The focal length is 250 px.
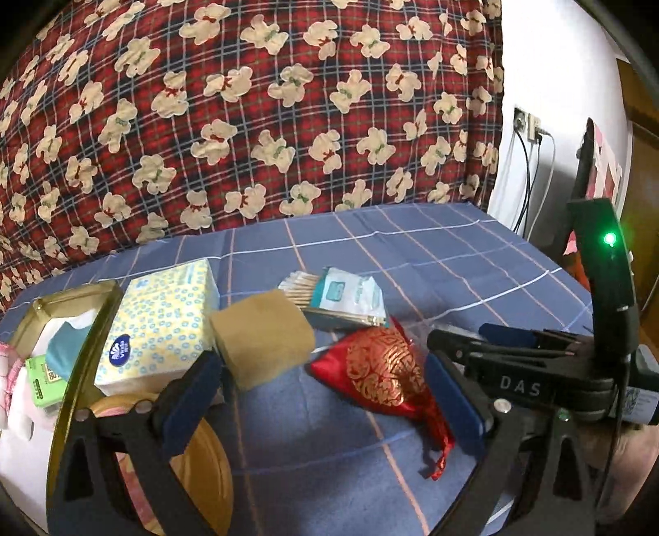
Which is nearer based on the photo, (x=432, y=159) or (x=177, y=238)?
(x=177, y=238)

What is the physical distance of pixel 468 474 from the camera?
107 mm

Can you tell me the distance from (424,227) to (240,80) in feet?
1.249

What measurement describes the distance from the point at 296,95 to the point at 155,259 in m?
0.337

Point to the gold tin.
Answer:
(61, 305)

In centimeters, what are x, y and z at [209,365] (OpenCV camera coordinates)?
(-4.7, 3.4, 9.3)

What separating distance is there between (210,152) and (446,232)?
1.327 feet

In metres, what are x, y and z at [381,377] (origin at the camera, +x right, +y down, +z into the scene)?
(0.037, 0.060, 0.148)

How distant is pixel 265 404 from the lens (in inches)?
6.34

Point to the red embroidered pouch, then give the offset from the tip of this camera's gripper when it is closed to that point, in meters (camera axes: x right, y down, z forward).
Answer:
(382, 379), offset (0.039, 0.026, 0.017)

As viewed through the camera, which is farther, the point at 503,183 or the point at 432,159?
the point at 503,183

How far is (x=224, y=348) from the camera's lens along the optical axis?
0.154 m

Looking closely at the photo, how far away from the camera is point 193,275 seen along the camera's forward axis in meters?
0.198

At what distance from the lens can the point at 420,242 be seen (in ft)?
1.171

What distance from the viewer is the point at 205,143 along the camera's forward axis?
1.018 feet

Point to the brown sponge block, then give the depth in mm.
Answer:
[263, 334], 164 mm

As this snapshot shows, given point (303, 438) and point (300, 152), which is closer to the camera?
point (303, 438)

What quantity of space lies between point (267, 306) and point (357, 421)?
4.16 inches

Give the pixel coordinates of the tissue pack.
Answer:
(156, 325)

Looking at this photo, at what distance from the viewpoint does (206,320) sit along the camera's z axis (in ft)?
0.560

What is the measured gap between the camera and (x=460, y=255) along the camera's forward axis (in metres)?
0.328
